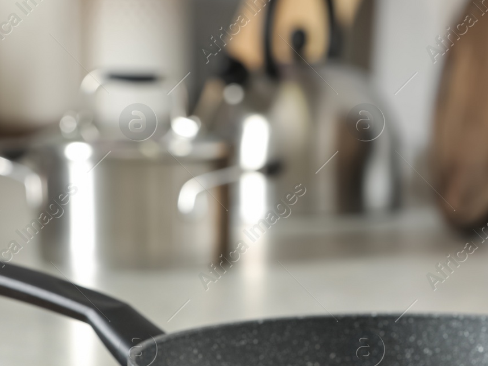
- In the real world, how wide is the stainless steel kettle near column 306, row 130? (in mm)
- approximately 222 millimetres
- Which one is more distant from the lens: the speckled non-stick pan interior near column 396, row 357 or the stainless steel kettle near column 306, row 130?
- the stainless steel kettle
